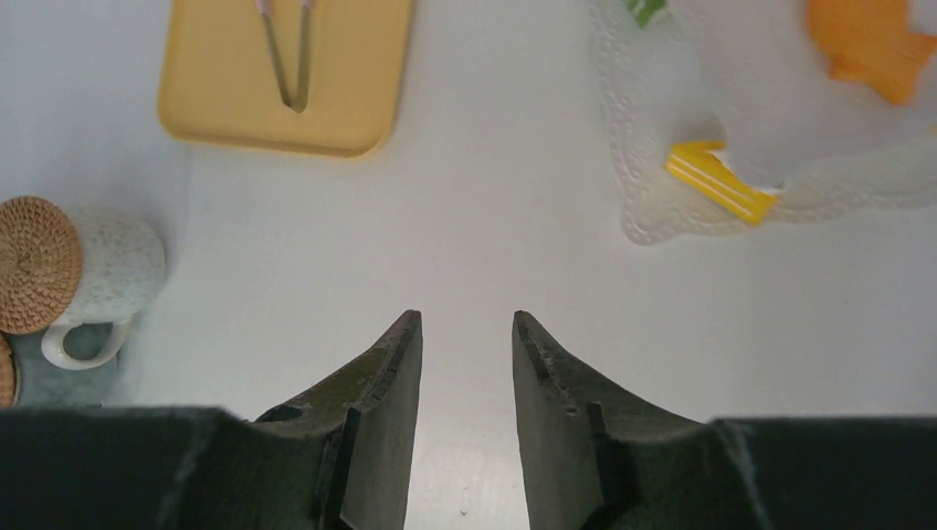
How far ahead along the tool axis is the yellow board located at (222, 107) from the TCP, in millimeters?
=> 287 mm more.
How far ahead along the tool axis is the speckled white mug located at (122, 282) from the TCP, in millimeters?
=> 139 mm more.
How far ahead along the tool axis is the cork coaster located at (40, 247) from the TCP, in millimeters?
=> 140 mm more.
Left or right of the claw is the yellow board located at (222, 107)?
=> Hmm, left.
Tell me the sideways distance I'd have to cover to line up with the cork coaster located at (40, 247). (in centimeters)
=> For the cork coaster located at (40, 247): 31 cm to the left.
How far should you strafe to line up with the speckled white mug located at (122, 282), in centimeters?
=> Should be 27 cm to the left.
